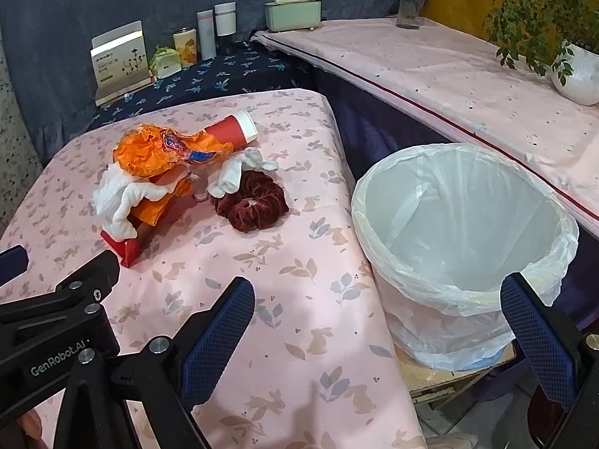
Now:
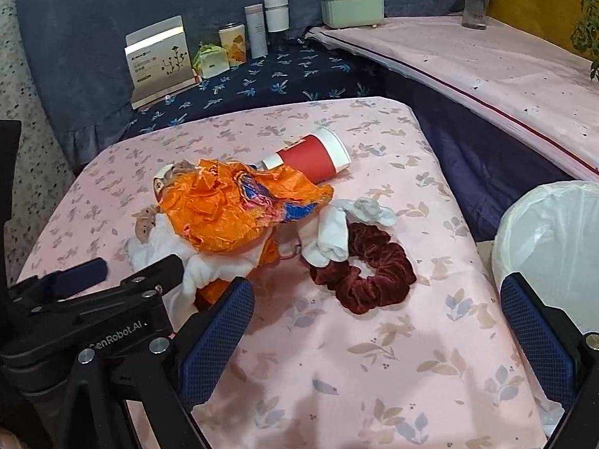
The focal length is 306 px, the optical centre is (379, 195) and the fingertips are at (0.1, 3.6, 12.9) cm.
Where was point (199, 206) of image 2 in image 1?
[137, 151]
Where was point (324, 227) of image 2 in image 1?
[224, 172]
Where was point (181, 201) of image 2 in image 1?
[127, 150]
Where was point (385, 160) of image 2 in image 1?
[288, 133]
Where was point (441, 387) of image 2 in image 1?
[296, 285]
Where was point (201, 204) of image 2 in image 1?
[139, 150]
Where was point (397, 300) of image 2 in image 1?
[270, 222]
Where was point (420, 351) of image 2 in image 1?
[284, 259]
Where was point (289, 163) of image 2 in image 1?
[209, 133]
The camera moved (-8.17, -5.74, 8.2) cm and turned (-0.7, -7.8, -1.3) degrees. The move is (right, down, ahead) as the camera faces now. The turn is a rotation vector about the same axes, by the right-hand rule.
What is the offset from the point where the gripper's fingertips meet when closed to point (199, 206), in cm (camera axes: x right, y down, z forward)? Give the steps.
Match in image 1: (137, 151)
Lens distortion: too large to triangulate
Estimated depth ~ 17.0 cm
Right of the camera ~ -11.5 cm
Down from the camera ~ 0.7 cm
From the fingertips = (right, down, depth) - fingertips = (-11.5, 0.7, 17.0) - (0.1, 3.6, 12.9) = (-11.6, -2.9, 4.1) cm
Is that point where the fingertips would close? no
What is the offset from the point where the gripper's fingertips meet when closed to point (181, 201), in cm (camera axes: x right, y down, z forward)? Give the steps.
Match in image 1: (127, 150)
Lens distortion: too large to triangulate
Estimated depth ~ 17.0 cm
Right of the camera ~ -13.0 cm
Down from the camera ~ 0.4 cm
From the fingertips = (right, down, depth) - fingertips = (-13.0, 0.4, 17.0) - (0.1, 3.6, 12.9) = (-13.1, -3.2, 4.1) cm
Is that point where the fingertips would close? no
